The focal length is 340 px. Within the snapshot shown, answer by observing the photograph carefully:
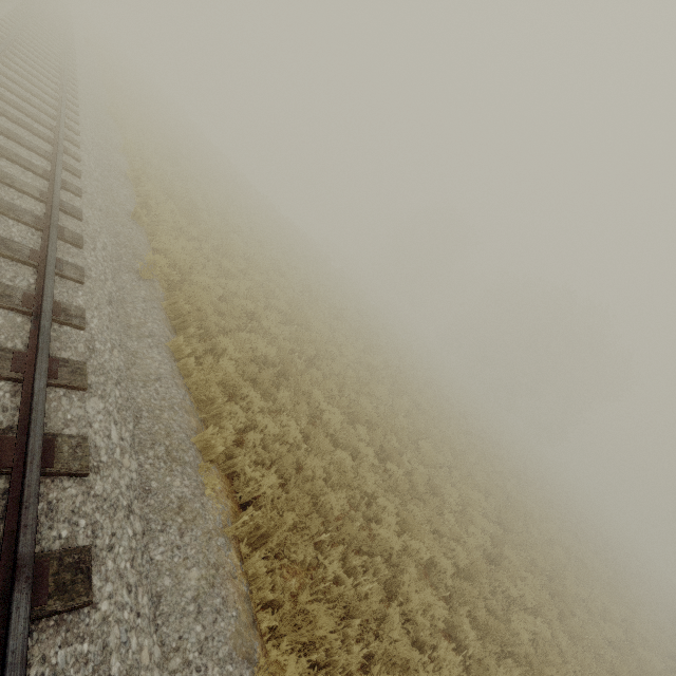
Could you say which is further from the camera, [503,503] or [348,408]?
[503,503]

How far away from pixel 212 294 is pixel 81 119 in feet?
25.7

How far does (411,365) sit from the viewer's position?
23547 millimetres

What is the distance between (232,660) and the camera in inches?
121

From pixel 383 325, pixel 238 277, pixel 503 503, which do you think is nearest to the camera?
pixel 238 277

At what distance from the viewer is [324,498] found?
238 inches

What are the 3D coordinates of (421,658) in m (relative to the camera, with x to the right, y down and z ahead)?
(1.24, 4.72, 4.97)

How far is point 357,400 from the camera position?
37.1 feet

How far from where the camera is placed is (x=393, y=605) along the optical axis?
5211mm

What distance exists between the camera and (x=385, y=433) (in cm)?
1028

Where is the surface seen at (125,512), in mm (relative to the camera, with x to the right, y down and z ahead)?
(-2048, 1682, 3252)

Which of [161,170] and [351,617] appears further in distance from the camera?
[161,170]

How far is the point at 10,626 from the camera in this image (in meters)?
2.05

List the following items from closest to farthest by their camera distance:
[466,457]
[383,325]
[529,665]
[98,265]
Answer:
[98,265]
[529,665]
[466,457]
[383,325]

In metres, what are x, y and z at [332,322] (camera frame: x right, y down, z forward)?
(-0.29, -0.78, 17.11)

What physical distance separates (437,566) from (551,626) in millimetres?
4466

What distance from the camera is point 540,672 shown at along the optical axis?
644 centimetres

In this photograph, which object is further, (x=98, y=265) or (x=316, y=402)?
(x=316, y=402)
